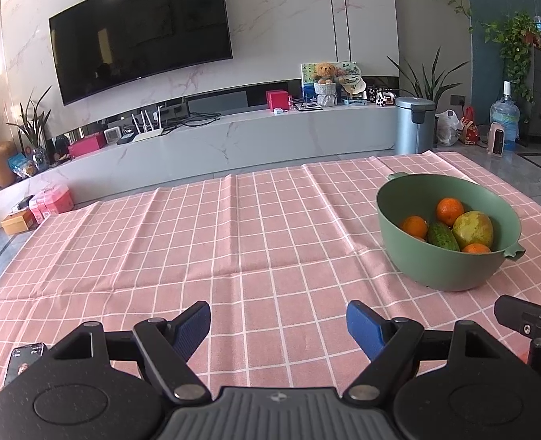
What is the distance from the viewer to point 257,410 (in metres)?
0.054

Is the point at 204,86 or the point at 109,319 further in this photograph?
the point at 204,86

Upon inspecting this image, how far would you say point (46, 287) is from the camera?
38.9 cm

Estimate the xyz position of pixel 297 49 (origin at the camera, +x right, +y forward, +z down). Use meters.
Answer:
(0.173, 1.730, -1.134)

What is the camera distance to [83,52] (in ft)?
4.707

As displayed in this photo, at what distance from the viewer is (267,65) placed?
5.819ft

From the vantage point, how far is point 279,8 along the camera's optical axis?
5.142 ft

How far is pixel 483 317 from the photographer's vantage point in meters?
0.257

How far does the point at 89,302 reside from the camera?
1.161ft

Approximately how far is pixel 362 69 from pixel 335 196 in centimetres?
173.5

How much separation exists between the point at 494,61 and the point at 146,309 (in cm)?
299.5

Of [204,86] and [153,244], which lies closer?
[153,244]

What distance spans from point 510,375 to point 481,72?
9.273 feet

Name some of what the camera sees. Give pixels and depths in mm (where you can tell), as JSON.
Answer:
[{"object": "phone", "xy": [22, 361]}, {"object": "bowl", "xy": [396, 231], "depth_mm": 289}]

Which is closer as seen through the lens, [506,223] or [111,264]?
[506,223]

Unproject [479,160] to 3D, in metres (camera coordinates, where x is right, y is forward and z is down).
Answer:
(1.426, 1.634, -0.431)

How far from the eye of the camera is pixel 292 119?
1.732 metres

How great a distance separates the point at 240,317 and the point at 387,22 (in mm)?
2204
